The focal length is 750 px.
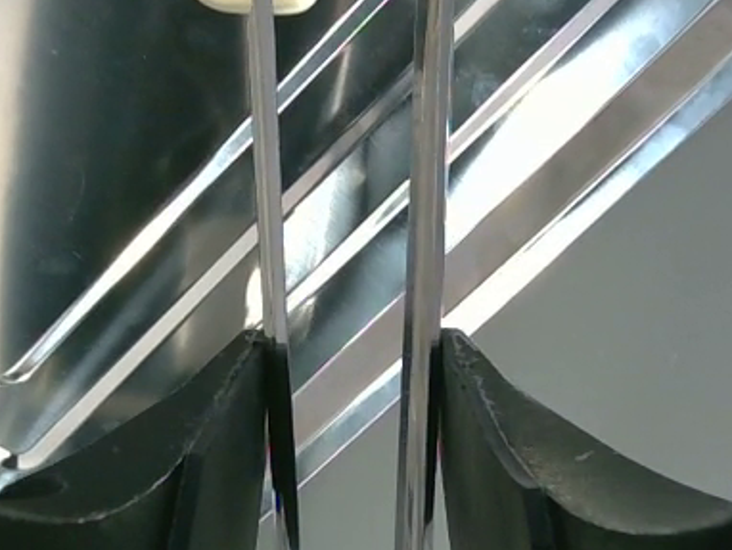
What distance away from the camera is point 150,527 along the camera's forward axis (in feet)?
0.213

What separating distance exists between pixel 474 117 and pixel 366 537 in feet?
0.497

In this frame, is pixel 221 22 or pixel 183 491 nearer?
pixel 183 491

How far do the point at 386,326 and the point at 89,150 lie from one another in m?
0.099

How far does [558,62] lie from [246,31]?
84 millimetres

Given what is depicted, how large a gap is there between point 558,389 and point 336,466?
0.078 meters

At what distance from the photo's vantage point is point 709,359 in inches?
10.04

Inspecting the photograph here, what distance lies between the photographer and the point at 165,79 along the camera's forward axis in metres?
0.189

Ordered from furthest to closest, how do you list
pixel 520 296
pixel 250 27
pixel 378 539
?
1. pixel 378 539
2. pixel 520 296
3. pixel 250 27

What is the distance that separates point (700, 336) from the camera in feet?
0.821

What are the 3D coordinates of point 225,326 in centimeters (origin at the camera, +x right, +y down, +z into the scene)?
(-4.2, 1.5, 22.2)

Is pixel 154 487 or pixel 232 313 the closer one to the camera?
pixel 154 487

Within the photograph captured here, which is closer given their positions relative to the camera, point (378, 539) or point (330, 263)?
point (330, 263)

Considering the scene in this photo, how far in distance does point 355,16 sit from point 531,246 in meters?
0.082

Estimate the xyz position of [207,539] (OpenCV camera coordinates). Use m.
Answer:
(-0.018, 0.031, 0.087)

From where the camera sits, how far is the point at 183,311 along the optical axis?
21.8 centimetres

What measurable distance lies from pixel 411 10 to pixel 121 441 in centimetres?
14.0

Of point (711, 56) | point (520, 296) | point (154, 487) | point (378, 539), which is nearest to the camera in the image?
point (154, 487)

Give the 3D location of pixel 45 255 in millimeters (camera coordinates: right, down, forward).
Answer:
(-89, -5, 204)

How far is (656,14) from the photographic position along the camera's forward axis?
0.200 m

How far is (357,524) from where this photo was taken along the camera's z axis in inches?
10.34

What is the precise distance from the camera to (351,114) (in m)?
0.200

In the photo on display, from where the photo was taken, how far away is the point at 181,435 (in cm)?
9.2
